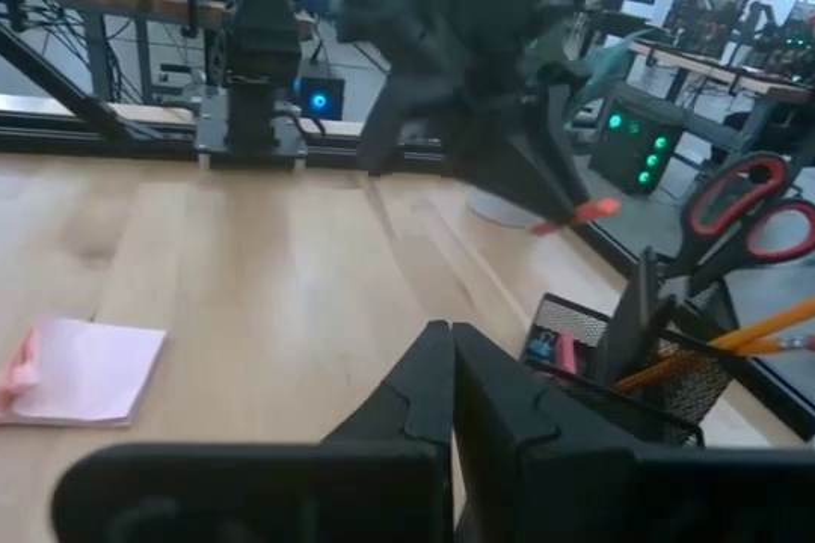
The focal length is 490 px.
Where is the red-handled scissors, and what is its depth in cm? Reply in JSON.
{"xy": [731, 208], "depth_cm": 31.4}
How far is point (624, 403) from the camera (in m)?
0.285
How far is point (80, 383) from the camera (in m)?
0.274
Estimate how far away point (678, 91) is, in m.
3.341
